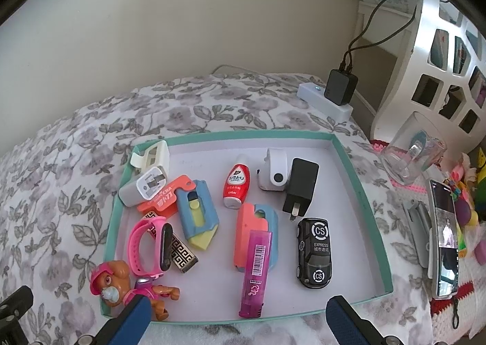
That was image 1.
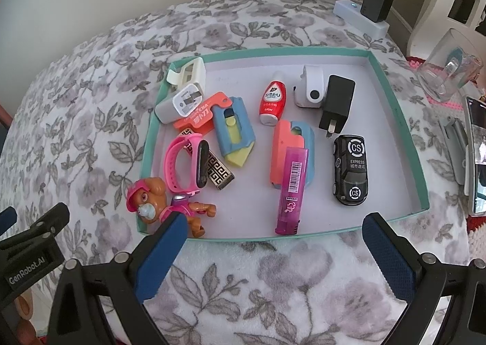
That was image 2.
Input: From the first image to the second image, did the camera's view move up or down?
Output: down
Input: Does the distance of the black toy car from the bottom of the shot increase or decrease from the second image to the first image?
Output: decrease
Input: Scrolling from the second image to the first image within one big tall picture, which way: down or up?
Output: up
